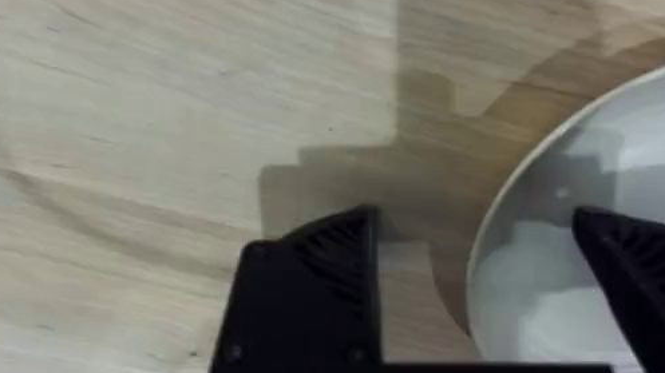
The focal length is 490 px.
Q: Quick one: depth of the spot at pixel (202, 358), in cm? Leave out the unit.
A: 24.1
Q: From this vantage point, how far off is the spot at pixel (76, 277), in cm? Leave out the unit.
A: 22.2
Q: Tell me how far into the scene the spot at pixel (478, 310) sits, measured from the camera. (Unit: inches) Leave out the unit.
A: 8.3
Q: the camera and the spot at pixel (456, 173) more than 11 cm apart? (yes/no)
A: yes
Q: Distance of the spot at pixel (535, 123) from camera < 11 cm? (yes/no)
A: no
